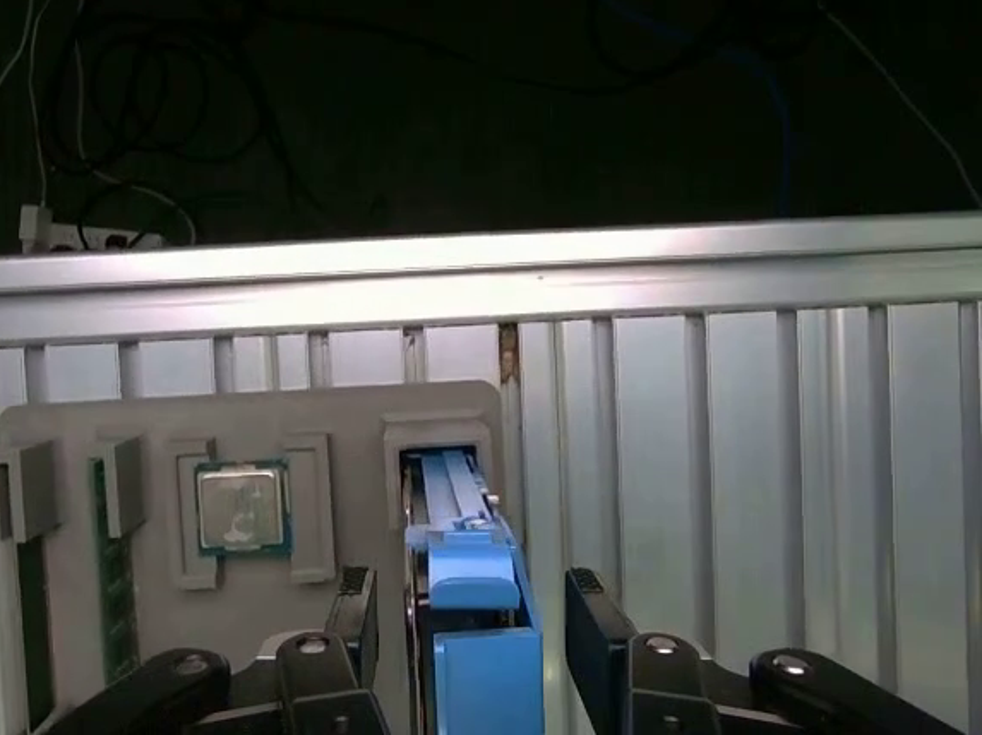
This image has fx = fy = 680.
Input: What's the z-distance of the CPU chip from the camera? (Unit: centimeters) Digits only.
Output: 26.5
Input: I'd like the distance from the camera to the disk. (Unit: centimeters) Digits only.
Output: 14.2
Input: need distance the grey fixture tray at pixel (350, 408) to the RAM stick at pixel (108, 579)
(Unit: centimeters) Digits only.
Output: 11.2
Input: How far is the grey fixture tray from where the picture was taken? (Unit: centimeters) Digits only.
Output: 27.8
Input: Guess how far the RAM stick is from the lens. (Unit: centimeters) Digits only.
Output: 25.5
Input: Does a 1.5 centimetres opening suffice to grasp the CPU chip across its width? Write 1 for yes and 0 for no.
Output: 0
